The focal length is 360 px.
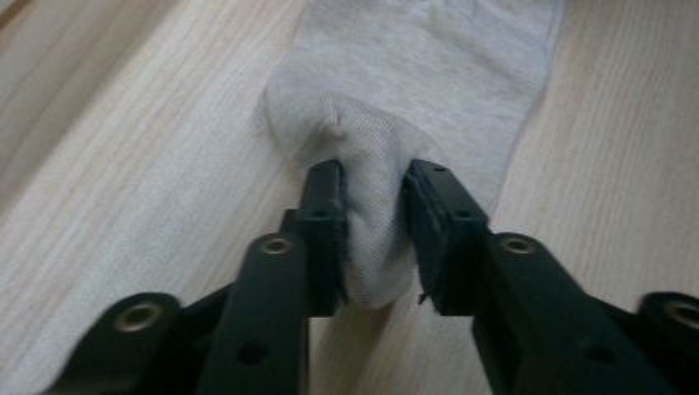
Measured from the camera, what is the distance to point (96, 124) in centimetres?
11.3

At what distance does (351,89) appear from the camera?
115 mm

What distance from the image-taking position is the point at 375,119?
101 millimetres

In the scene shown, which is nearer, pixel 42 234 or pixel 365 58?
pixel 42 234

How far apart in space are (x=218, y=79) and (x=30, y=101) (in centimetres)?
5.8

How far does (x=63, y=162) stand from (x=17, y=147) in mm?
15

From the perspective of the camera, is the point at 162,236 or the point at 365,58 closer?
the point at 162,236

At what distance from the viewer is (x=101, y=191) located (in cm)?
10.7

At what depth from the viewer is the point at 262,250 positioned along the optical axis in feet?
0.231

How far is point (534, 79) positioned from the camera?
0.439 ft

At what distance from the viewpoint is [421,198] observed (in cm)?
8.8

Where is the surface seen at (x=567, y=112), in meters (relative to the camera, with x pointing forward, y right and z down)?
(0.131, 0.081, -0.031)

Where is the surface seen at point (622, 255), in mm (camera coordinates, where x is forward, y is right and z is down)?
(117, 90, 19)

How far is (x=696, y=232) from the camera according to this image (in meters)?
0.122

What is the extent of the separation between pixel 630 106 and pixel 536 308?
0.123m

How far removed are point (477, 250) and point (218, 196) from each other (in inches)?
3.02

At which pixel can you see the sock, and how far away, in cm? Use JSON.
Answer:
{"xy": [429, 74], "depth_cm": 13.0}
